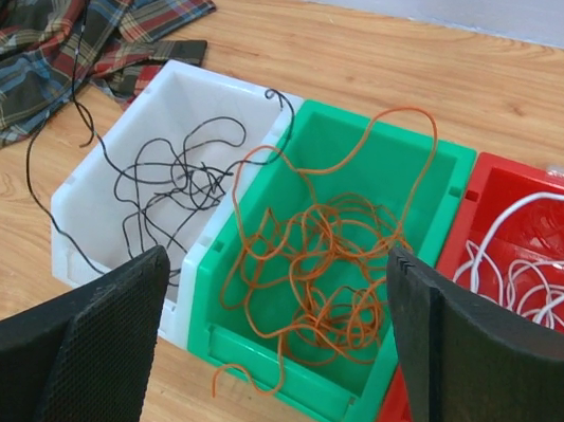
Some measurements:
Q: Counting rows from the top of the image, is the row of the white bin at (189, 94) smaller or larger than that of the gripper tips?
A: Smaller.
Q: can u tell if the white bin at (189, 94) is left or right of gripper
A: Left.
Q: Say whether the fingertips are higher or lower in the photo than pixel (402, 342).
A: Higher.
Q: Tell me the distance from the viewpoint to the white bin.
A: 365 millimeters.
